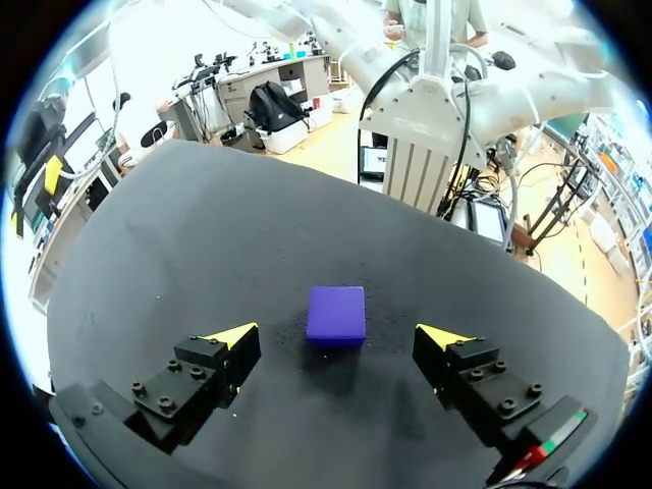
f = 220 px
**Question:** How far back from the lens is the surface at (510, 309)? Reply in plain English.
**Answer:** Along the camera's viewing axis, the surface at (510, 309) is 12.6 cm out.

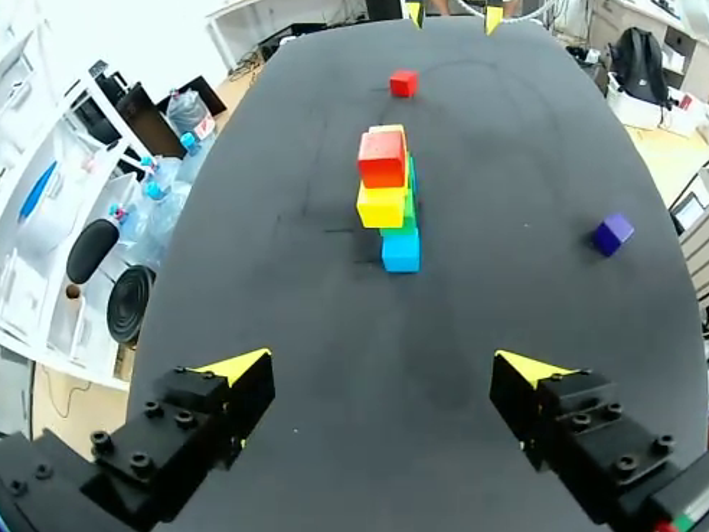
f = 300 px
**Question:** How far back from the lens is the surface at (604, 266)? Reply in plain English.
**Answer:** Along the camera's viewing axis, the surface at (604, 266) is 22.7 cm out.

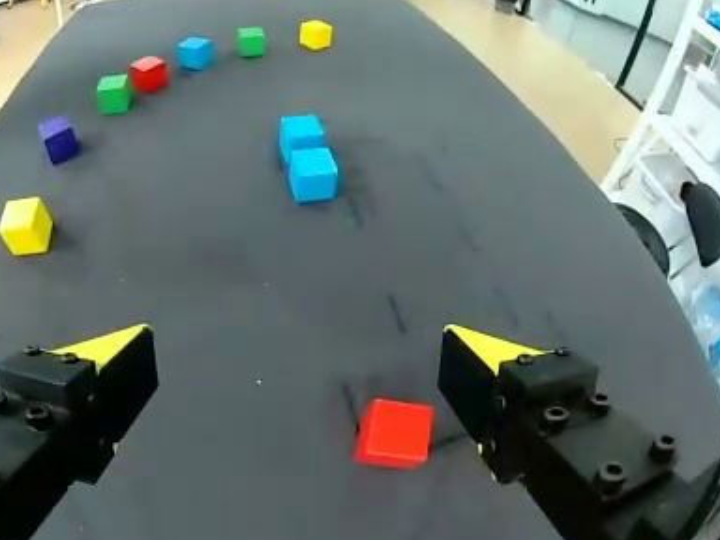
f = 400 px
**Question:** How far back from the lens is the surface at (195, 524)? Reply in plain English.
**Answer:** Along the camera's viewing axis, the surface at (195, 524) is 15.8 cm out.

